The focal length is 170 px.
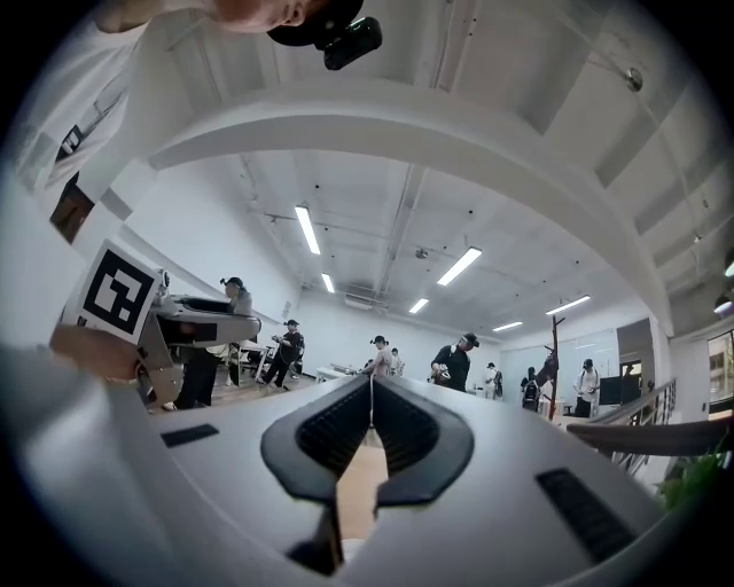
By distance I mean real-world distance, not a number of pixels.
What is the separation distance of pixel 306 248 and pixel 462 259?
12.770 feet

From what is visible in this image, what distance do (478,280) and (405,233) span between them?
2.56m

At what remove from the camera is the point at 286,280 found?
537.4 cm

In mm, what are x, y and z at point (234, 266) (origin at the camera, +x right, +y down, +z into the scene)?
(-2896, -554, 3122)

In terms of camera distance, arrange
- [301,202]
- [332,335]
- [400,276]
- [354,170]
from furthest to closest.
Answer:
[332,335] → [400,276] → [301,202] → [354,170]

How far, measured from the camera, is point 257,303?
4186mm

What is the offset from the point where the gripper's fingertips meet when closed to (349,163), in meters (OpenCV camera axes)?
(-0.309, -1.957, 2.094)

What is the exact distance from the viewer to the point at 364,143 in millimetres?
780

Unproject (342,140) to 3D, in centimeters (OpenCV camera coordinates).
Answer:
(-15.8, -84.8, 77.8)

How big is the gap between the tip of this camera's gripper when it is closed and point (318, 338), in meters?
6.49

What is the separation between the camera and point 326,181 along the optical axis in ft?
8.42

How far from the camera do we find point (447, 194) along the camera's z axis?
2.39 m

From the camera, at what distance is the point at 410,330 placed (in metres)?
6.21

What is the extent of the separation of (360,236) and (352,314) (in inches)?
134.03

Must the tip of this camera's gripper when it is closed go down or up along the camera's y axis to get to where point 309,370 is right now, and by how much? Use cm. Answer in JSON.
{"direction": "down", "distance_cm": 275.0}

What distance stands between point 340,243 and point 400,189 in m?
2.11

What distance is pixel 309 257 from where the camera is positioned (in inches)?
198.66

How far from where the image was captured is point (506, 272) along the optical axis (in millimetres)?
3643

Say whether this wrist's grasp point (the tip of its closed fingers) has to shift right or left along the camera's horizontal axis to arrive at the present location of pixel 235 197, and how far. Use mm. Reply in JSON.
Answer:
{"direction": "left", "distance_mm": 2580}

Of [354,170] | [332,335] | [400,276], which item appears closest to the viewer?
[354,170]

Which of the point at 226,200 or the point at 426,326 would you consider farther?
the point at 426,326

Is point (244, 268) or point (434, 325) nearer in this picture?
point (244, 268)

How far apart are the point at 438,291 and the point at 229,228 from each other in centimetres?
567.7

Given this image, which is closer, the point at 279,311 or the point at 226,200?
the point at 226,200

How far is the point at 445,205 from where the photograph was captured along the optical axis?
2.60 metres

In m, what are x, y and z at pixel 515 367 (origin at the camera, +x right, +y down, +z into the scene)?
(5.157, 2.672, 4.837)

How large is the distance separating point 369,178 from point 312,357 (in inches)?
226.35
